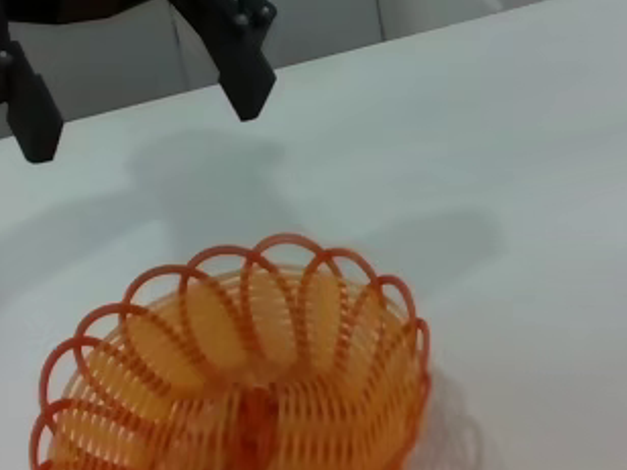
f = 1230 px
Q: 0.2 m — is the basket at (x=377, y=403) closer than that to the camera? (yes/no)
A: No.
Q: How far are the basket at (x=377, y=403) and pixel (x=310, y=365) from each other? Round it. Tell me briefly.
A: Straight line: 0.04 m.
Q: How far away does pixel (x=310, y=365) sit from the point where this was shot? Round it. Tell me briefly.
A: Close to 0.48 m.
